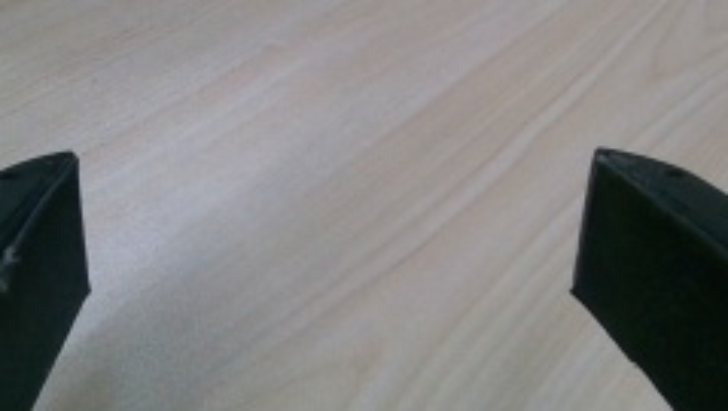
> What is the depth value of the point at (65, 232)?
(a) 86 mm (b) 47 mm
a
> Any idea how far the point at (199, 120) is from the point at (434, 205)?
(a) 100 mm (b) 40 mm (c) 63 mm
c
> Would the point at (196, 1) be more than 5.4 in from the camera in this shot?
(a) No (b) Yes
b
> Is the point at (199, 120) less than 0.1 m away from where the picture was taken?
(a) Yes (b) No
b
